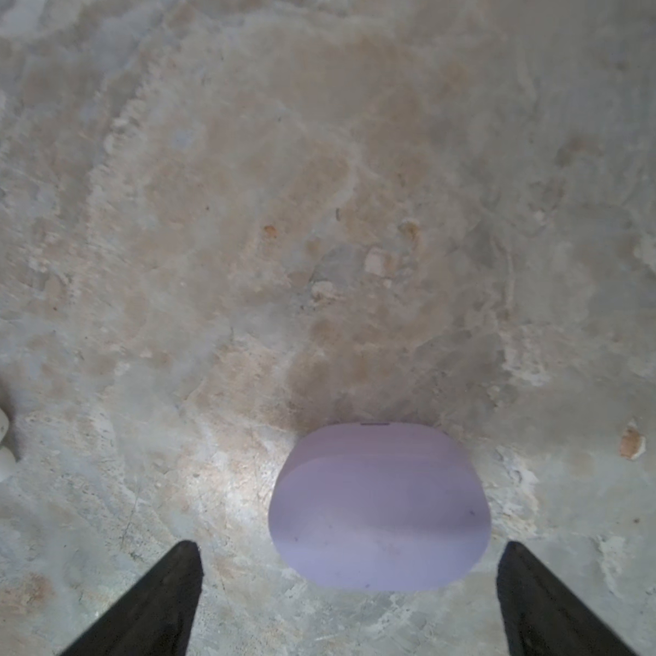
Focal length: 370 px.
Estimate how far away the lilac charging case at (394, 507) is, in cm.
9.3
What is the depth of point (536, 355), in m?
0.11
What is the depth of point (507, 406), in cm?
11.2
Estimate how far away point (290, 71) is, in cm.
9.3
